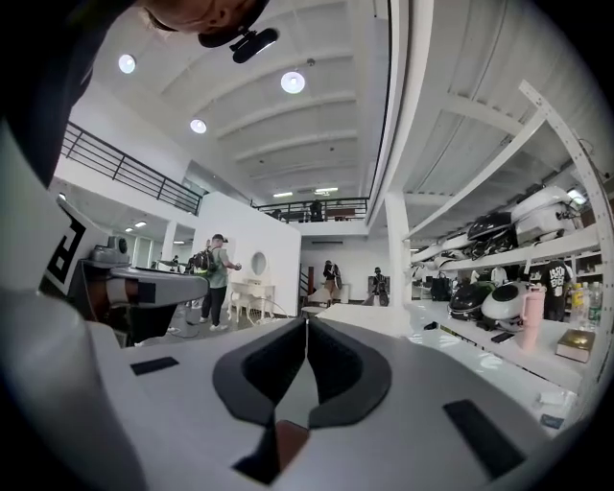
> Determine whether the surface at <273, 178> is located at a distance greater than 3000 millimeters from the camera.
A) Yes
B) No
A) Yes
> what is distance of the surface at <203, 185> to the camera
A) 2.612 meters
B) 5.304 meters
B) 5.304 meters
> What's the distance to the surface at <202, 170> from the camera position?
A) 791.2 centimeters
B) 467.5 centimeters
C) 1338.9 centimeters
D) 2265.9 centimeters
B) 467.5 centimeters
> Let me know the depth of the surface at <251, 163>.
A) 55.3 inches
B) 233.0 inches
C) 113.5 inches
B) 233.0 inches
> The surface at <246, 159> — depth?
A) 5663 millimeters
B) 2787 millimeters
A) 5663 millimeters
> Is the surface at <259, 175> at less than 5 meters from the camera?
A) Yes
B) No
B) No
